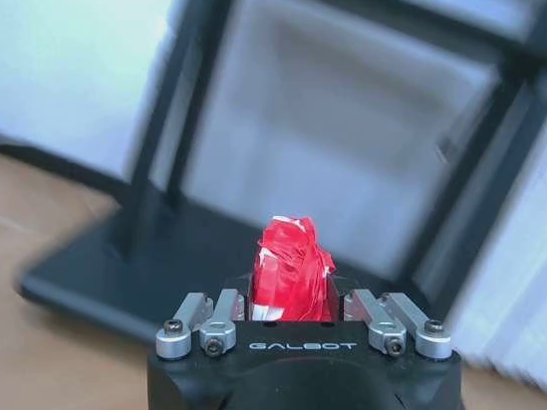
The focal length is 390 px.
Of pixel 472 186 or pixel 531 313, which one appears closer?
pixel 472 186

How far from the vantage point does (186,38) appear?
538 mm

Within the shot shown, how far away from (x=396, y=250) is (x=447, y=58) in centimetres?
42.1

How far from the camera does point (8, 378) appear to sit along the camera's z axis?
0.471 m

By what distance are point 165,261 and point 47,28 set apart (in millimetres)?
596

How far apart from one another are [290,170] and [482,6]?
481 millimetres

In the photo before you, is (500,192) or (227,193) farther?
(227,193)

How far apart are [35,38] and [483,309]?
43.77 inches

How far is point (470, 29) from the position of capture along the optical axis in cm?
49.1

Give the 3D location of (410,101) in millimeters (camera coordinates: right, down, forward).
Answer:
(280, -213, 787)

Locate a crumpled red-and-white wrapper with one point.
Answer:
(294, 271)

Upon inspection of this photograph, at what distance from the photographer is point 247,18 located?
0.768 meters

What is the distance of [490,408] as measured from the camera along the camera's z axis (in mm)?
730

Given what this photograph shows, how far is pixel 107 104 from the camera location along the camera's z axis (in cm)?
86.2

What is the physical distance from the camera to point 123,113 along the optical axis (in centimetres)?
86.3

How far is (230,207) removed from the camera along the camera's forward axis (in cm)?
90.9

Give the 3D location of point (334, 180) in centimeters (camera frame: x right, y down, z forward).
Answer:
(13.4, -5.5, 86.4)

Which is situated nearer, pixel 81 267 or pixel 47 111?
pixel 81 267
